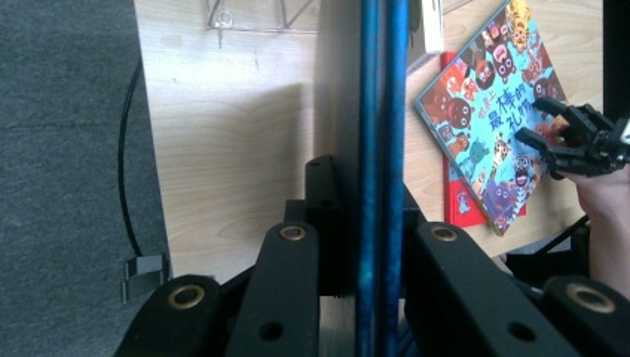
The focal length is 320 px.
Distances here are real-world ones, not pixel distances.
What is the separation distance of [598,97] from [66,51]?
117.9 cm

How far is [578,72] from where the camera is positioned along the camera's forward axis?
1.942 feet

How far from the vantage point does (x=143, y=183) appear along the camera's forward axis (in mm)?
864

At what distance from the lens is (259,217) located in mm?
343

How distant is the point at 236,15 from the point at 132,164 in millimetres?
679

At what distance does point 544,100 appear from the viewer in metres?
0.48

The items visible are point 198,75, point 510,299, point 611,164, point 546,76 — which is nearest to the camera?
point 510,299

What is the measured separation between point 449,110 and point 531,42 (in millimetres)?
209

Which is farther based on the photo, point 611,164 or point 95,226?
point 95,226

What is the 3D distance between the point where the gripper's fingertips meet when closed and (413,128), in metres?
0.35

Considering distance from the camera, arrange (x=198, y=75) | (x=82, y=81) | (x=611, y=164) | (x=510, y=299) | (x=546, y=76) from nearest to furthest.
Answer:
(x=510, y=299)
(x=198, y=75)
(x=611, y=164)
(x=546, y=76)
(x=82, y=81)

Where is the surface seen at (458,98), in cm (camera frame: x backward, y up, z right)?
(-43.2, 10.7, 19.3)

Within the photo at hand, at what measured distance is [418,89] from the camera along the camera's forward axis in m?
0.43

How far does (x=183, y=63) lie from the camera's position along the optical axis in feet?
0.99

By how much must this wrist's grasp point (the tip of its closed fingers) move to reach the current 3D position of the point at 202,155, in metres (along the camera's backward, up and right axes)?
(-0.203, 0.024, -0.119)

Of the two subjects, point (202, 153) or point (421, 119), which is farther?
point (421, 119)

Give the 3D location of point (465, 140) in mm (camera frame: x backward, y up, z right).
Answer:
(-442, 52, 207)

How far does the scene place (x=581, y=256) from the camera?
592mm

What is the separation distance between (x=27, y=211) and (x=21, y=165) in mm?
110

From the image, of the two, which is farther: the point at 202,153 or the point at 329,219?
the point at 202,153

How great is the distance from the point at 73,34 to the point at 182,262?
2.589 feet

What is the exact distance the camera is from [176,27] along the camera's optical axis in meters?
0.30

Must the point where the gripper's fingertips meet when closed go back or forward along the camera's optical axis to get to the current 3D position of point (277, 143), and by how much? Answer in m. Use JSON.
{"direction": "forward", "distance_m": 0.236}

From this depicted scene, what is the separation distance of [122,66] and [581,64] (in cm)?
102.4

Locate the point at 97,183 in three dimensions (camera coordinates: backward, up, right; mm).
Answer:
(-819, -13, -557)

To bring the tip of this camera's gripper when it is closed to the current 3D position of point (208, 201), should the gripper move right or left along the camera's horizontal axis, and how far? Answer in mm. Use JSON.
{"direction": "left", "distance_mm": 115}

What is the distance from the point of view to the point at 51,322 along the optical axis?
79.1cm
